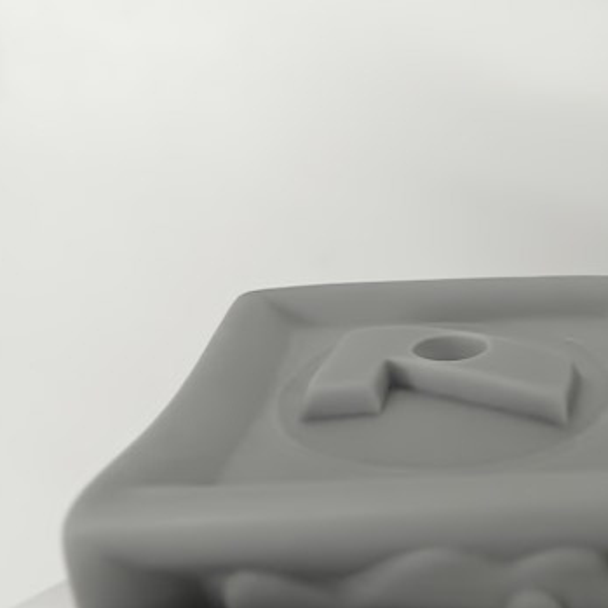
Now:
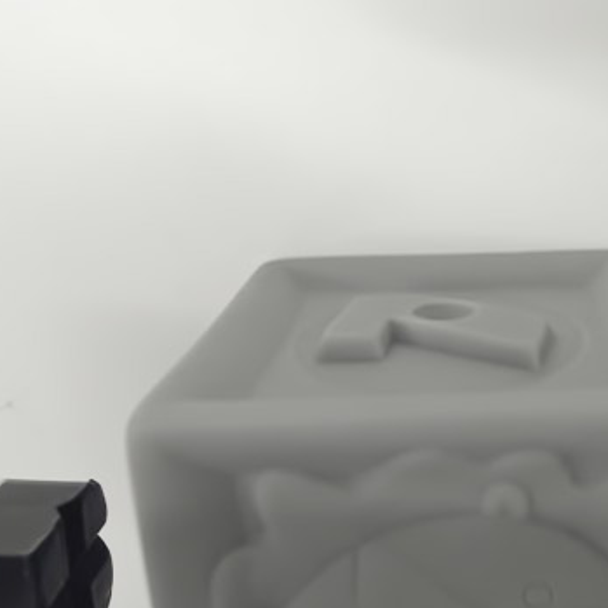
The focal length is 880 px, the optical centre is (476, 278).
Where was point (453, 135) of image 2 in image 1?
[563, 119]
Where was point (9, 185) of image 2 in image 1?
[338, 140]
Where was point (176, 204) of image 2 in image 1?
[421, 152]
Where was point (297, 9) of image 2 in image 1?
[490, 56]
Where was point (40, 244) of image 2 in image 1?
[350, 171]
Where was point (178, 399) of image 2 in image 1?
moved
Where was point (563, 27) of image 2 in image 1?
out of view
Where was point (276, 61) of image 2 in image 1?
[477, 81]
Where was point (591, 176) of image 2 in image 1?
out of view
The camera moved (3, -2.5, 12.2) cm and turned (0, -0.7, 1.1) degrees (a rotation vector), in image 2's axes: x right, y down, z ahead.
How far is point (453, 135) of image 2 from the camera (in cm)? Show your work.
Same point in image 1: (563, 119)
Lens distortion: small
Without the rotation = (563, 119) rotated by (0, 0.7, -1.1) degrees = (571, 117)
Disparity in x = 571 - 453 = 118 px
Pixels from centre = 571 - 476 = 95 px
Depth = (focal length * move right - pixels from centre * move ahead) / disparity = (880 * 3 - 95 * 12.2) / 118 = (2640 - 1159) / 118 = 1481 / 118 = 12.6 cm
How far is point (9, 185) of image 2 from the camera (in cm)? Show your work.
Same point in image 1: (338, 140)
Lens distortion: small
Without the rotation = (338, 140) rotated by (0, 0.7, -1.1) degrees = (346, 143)
Disparity in x = 346 - 9 = 337 px
Pixels from centre = 346 - 476 = -130 px
Depth = (focal length * move right - pixels from centre * move ahead) / disparity = (880 * 3 - (-130) * 12.2) / 337 = (2640 - (-1586)) / 337 = 4226 / 337 = 12.5 cm
